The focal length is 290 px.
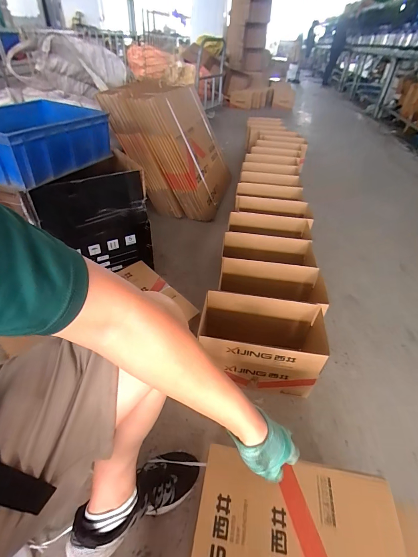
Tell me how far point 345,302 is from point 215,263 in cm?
58.0

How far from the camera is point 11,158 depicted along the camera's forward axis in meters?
0.729

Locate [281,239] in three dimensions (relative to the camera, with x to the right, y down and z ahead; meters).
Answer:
(0.287, -0.156, 1.147)

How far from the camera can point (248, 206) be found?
4.717 ft

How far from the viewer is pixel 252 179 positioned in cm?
170.5

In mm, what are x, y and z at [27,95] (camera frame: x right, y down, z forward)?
(-872, -880, 1392)

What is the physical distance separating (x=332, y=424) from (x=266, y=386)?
7.93 inches

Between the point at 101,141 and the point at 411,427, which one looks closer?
the point at 411,427

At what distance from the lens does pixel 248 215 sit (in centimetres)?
129.2

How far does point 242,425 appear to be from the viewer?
39.0 centimetres

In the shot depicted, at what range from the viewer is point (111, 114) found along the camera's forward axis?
1.360 metres

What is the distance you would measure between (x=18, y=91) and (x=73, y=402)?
1635 millimetres

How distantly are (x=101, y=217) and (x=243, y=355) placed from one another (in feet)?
2.072

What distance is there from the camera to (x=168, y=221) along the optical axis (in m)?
1.559

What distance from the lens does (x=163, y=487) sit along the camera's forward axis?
0.615 m

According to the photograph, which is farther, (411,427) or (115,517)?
(411,427)

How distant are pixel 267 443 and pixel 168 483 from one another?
1.177ft

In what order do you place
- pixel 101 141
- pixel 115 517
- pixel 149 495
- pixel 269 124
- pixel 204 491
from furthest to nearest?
1. pixel 269 124
2. pixel 101 141
3. pixel 149 495
4. pixel 115 517
5. pixel 204 491

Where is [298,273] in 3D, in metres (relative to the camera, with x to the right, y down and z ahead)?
(0.314, -0.017, 1.015)

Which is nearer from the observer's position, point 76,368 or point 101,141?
point 76,368

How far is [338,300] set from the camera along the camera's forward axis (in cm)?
112.7

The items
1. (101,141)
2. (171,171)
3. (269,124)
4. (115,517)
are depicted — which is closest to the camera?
(115,517)

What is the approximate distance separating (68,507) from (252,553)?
16.90 inches
